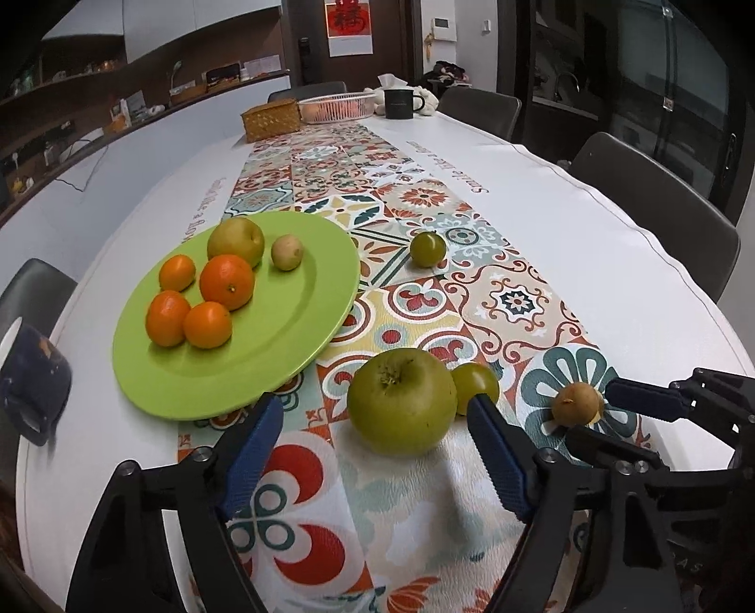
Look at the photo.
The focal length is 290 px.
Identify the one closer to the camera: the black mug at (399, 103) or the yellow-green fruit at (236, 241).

The yellow-green fruit

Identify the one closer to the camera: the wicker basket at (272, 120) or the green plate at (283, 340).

The green plate

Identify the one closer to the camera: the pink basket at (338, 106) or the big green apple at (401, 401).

The big green apple

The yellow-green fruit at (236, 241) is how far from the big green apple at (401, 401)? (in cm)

17.5 cm

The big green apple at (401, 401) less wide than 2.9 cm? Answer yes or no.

No

